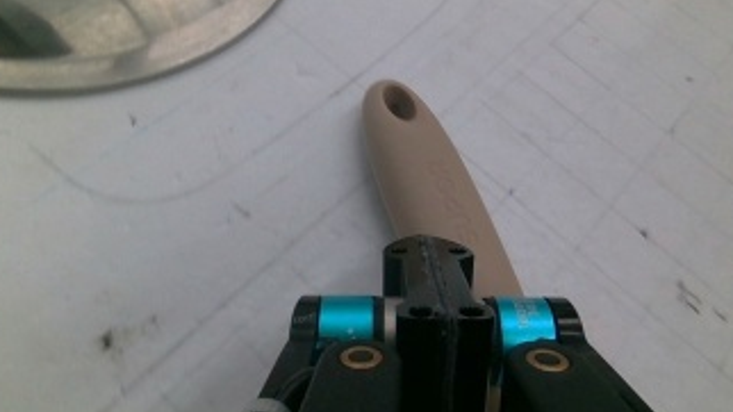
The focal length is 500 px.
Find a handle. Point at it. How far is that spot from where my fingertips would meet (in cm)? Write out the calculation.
Where the fingertips would meet: pixel (418, 287), depth ≈ 11.4 cm
Handle: pixel (426, 190), depth ≈ 10.3 cm
Ahead = object depth − fingertip depth = 10.3 − 11.4 = -1.1 cm
Right of the fingertips ≈ 0.1 cm
Down from the fingertips ≈ -2.1 cm
Straight-line distance = √(ahead² + right² + down²) = √((-1.1)² + 0.1² + (-2.1)²) = 2.4 cm
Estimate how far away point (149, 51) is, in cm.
13.5
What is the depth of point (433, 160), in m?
0.108
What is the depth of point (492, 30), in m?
0.164
